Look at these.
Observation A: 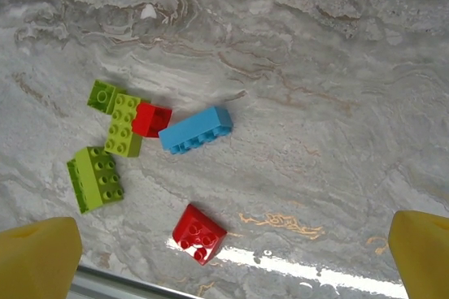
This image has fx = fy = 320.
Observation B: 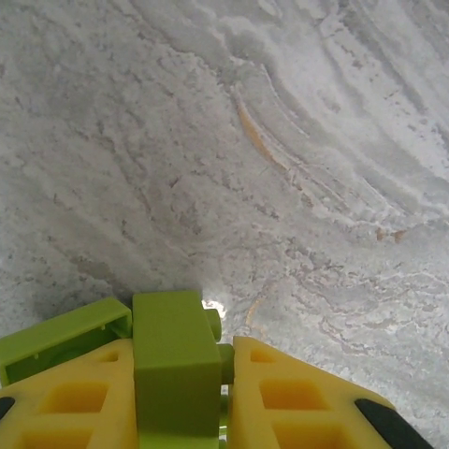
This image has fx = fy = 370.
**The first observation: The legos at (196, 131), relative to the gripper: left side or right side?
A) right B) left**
B) left

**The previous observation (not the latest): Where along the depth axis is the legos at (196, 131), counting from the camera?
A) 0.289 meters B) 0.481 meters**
A) 0.289 meters

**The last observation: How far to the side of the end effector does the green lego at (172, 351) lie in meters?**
0.002 meters to the left

